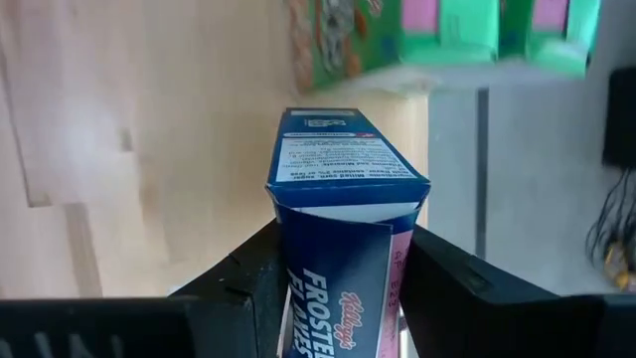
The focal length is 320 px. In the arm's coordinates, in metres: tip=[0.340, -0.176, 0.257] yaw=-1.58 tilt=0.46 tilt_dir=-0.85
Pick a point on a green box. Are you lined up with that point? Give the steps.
Green box: pixel (549, 26)
Where the gripper would land: (272, 196)
Offset right in the picture ≈ 0.075 m
Offset up in the picture ≈ 0.075 m
Picture right, in the arm's axes = (cos(yaw), sin(yaw)) = (cos(-1.58), sin(-1.58)) = (-0.009, -1.000)
Picture up, in the arm's axes = (-sin(yaw), cos(yaw)) = (1.000, -0.009)
Move = offset right × picture right + offset up × picture up = 0.075 × (-0.009, -1.000) + 0.075 × (1.000, -0.009) = (0.074, -0.076) m
Target = tip + move = (0.340, -0.176) + (0.074, -0.076) = (0.414, -0.252) m
Length of the move = √(0.074² + (-0.076)²) = 0.106 m
Lined up (within 0.02 m)? 0.106 ≥ 0.02, so no
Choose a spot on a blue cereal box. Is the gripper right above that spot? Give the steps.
Blue cereal box: pixel (348, 189)
Where the gripper would land: (272, 196)
Offset right in the picture ≈ -0.013 m, after correcting for the viewing angle (in raw pixels, the point is right of the landing spot)
Offset up in the picture ≈ 0.017 m
Picture right, in the arm's axes = (cos(yaw), sin(yaw)) = (cos(-1.58), sin(-1.58)) = (-0.009, -1.000)
Picture up, in the arm's axes = (-sin(yaw), cos(yaw)) = (1.000, -0.009)
Move = offset right × picture right + offset up × picture up = -0.013 × (-0.009, -1.000) + 0.017 × (1.000, -0.009) = (0.017, 0.013) m
Target = tip + move = (0.340, -0.176) + (0.017, 0.013) = (0.357, -0.163) m
Length of the move = √(0.017² + 0.013²) = 0.021 m
Lined up (within 0.02 m)? 0.021 ≥ 0.02, so no
